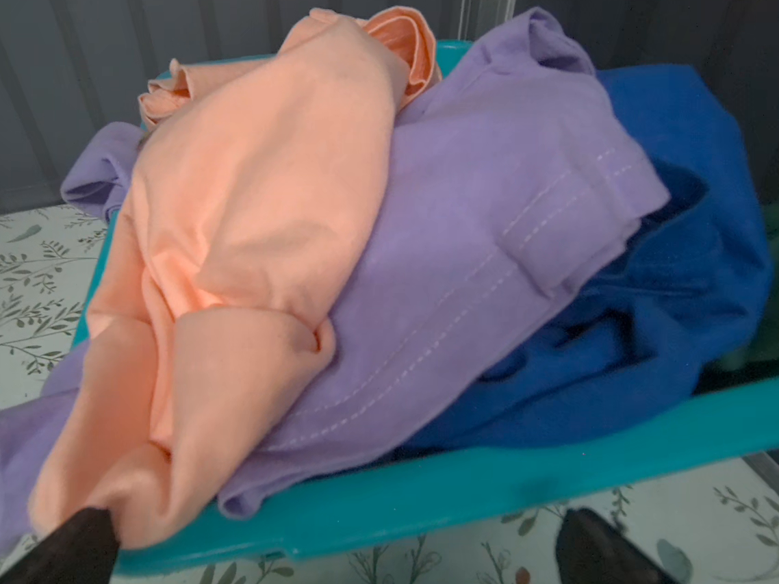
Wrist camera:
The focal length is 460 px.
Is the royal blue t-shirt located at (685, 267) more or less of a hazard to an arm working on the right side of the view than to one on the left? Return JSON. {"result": "more"}
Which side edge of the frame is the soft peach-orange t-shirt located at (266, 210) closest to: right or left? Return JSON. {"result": "left"}
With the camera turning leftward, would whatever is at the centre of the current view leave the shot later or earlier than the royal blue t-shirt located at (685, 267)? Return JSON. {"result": "later"}
